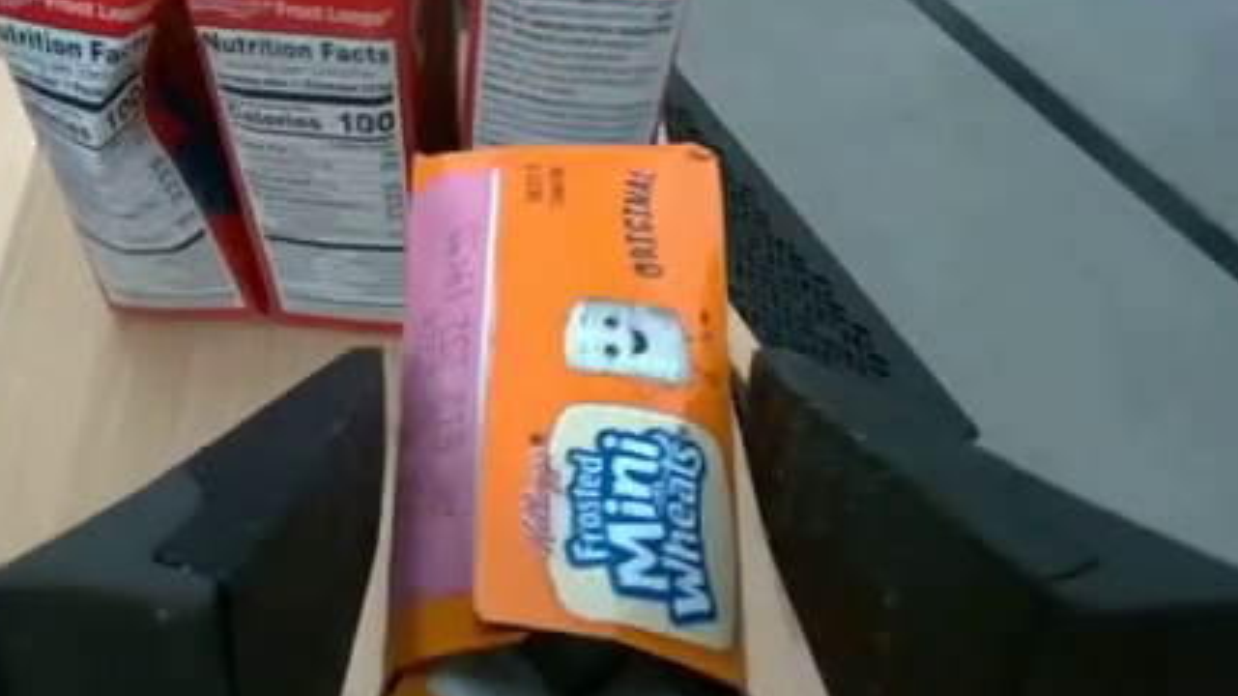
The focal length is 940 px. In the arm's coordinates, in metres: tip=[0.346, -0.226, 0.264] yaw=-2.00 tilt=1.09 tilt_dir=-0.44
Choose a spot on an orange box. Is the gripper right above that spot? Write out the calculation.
Orange box: at (558, 416)
Going straight down, the gripper lands at: (573, 388)
Gap right in the picture ≈ -0.003 m
Gap up in the picture ≈ -0.010 m
Picture right, in the arm's axes = (cos(yaw), sin(yaw)) = (cos(-2.00), sin(-2.00)) = (-0.416, -0.909)
Picture up, in the arm's axes = (-sin(yaw), cos(yaw)) = (0.909, -0.416)
Move = gap right * picture right + gap up * picture up = -0.003 * (-0.416, -0.909) + (-0.010) * (0.909, -0.416) = (-0.008, 0.007) m
Target = tip + move = (0.346, -0.226) + (-0.008, 0.007) = (0.338, -0.219) m
Length of the move = sqrt((-0.008)^2 + 0.007^2) = 0.011 m
Lined up (within 0.02 m)? 0.011 < 0.02, so yes
